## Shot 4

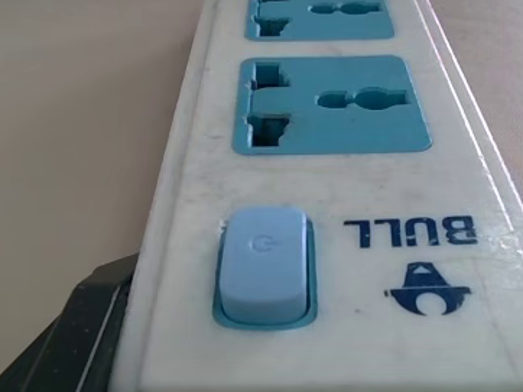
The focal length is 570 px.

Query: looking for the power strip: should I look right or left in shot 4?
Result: Right.
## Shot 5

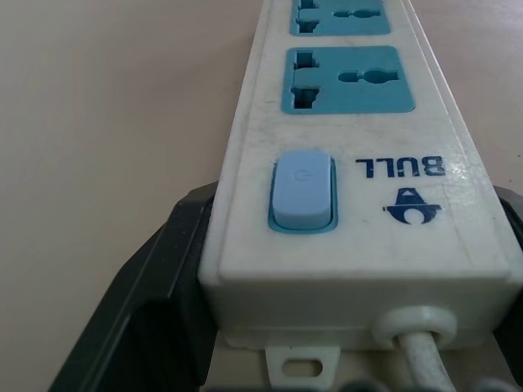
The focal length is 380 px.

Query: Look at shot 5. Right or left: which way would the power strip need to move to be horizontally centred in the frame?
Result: Left.
